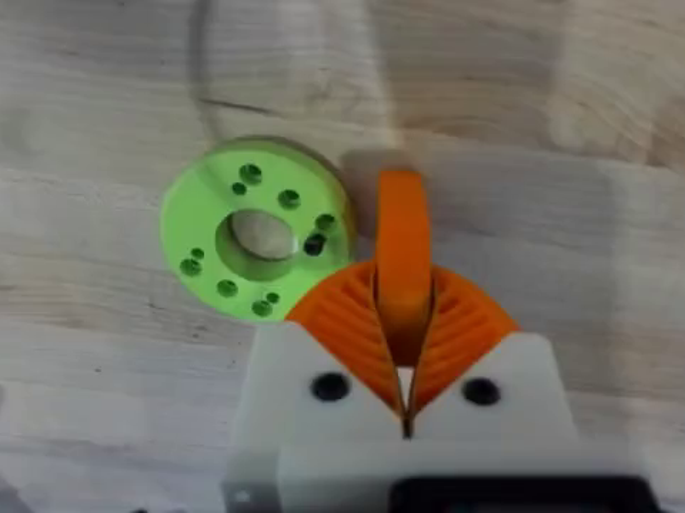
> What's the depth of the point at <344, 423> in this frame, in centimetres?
12.8 cm
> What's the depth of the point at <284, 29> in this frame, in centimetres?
21.4 cm
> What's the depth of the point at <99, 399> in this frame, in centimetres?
32.9 cm
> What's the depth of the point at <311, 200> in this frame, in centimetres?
22.7 cm
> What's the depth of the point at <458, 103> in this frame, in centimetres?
22.0 cm
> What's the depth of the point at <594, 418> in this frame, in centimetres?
30.1 cm
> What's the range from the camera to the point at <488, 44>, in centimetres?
20.7 cm
